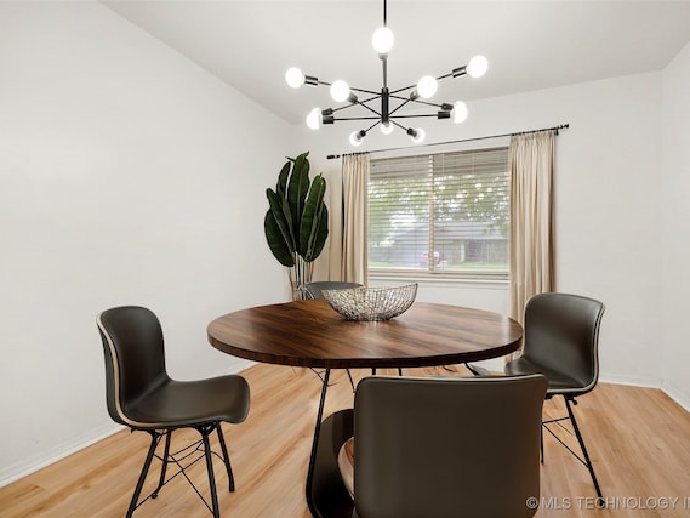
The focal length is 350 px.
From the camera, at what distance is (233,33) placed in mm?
2414

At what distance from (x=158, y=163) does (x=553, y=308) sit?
8.96ft

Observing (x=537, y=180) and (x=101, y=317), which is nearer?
(x=101, y=317)

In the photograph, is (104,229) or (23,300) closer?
(23,300)

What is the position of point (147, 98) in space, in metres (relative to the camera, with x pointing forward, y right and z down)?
(2.47, -1.36, -1.10)

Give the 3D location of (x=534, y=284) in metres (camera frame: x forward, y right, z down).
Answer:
(3.06, 1.71, 0.23)

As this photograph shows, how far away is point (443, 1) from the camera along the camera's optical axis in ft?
6.57

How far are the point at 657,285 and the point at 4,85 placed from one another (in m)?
4.45

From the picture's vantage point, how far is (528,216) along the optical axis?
10.1ft

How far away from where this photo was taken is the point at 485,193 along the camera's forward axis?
11.0ft

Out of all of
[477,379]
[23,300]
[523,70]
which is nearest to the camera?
[477,379]

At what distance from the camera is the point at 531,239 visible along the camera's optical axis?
3.06 metres

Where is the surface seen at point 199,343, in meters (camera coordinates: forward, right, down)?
(2.91, -1.19, 0.70)

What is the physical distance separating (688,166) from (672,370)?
5.05 ft

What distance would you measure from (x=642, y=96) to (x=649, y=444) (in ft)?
8.60

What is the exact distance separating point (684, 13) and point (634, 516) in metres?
2.79

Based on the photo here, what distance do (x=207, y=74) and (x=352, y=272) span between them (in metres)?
2.26

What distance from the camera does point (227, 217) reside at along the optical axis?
322 cm

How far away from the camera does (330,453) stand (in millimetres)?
1774

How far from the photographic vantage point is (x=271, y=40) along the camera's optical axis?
2470mm

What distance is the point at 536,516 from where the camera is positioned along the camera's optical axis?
4.78ft

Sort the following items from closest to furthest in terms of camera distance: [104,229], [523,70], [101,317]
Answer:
[101,317], [104,229], [523,70]

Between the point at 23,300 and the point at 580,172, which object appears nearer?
the point at 23,300
